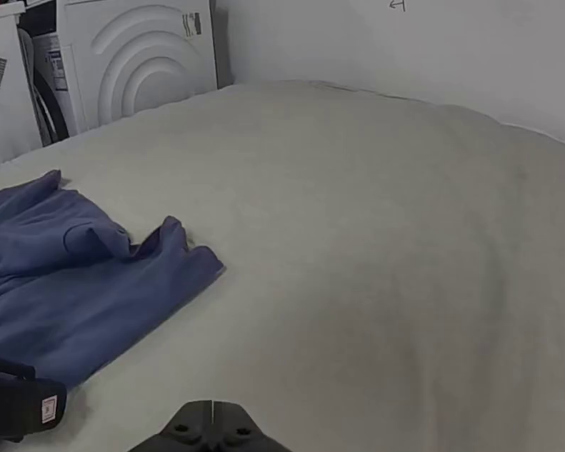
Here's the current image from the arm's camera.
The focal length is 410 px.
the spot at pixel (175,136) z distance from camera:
75.8cm
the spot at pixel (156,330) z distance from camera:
31.9cm
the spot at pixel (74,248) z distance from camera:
37.1cm
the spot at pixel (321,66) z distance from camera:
122.4cm
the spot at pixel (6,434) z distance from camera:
17.7cm
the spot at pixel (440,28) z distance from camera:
95.9cm
